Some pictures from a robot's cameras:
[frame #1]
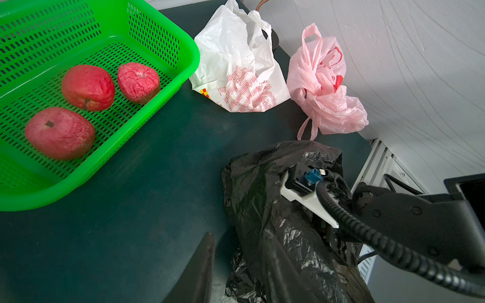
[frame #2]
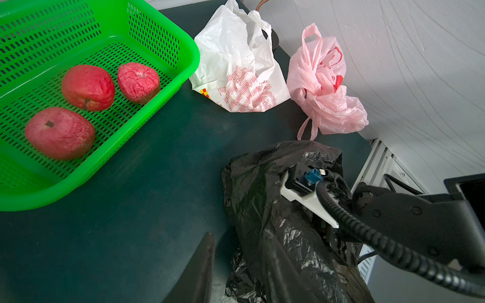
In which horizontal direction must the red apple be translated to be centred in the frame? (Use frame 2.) right
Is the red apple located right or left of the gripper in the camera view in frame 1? left
